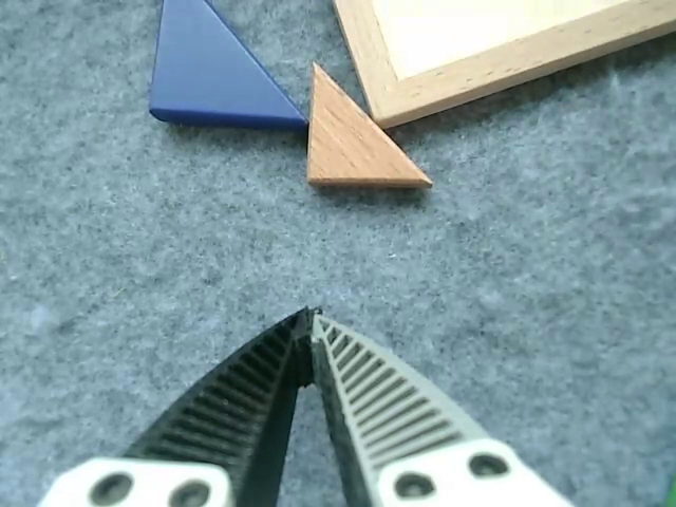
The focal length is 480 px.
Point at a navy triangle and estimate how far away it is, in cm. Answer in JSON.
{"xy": [210, 70], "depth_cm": 13.7}
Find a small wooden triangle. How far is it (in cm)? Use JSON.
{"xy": [352, 148], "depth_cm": 13.0}
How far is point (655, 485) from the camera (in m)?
0.12
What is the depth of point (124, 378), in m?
0.14
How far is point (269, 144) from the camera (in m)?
0.14
